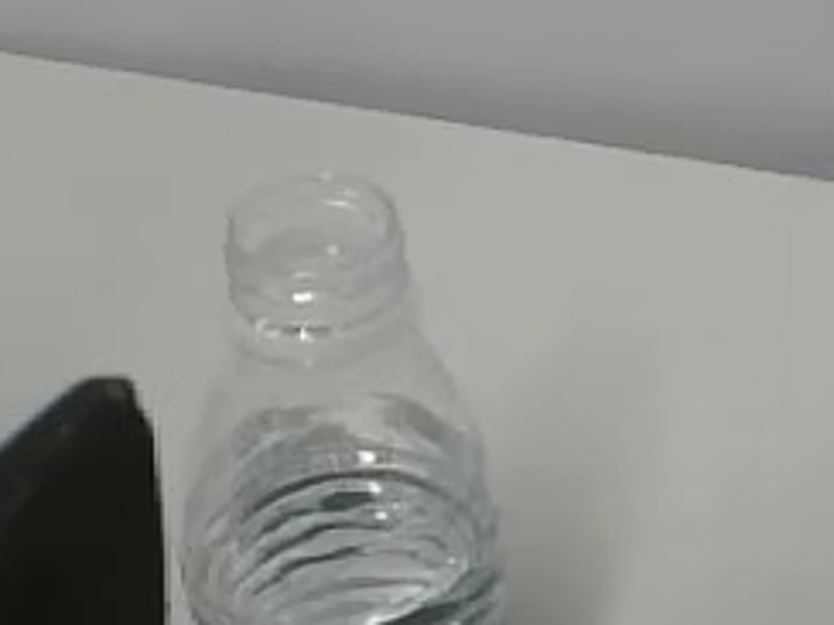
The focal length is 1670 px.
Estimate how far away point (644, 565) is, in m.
0.44
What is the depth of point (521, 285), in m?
0.53
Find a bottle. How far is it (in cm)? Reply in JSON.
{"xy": [340, 514], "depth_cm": 29.8}
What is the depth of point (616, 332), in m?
0.51
